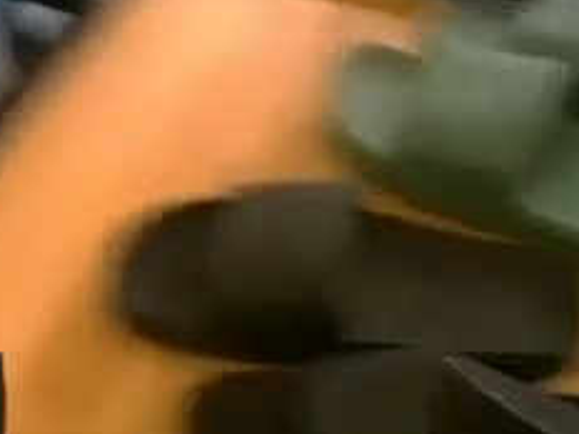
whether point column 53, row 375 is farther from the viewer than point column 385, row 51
No.

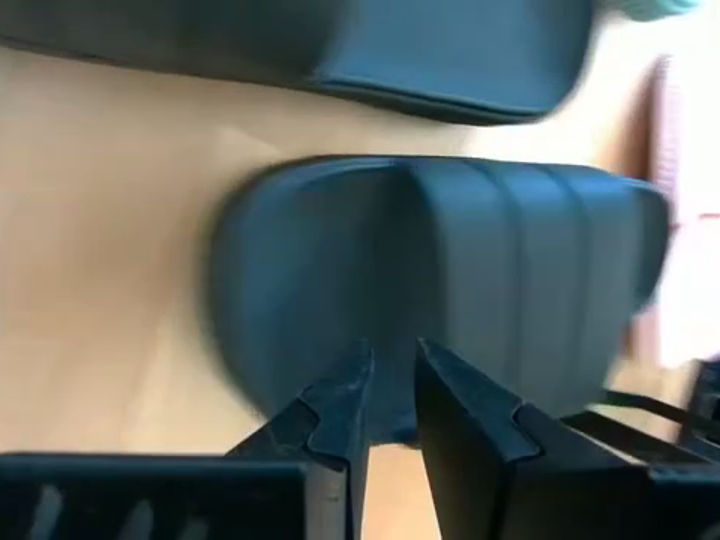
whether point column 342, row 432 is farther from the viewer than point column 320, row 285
No.

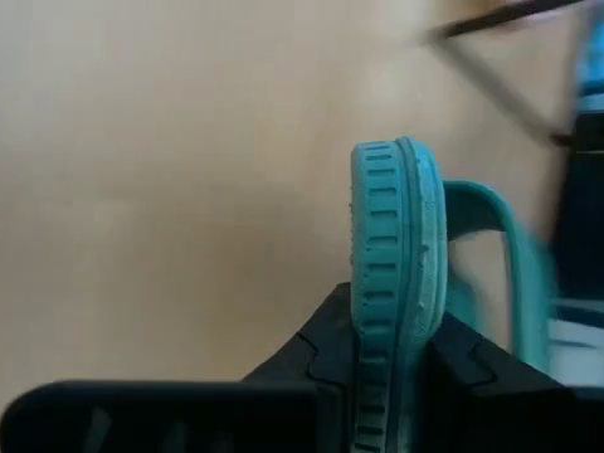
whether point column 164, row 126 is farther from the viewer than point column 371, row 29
No.

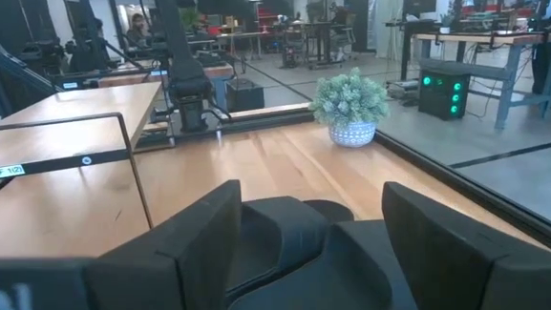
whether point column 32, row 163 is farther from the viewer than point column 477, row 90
No.

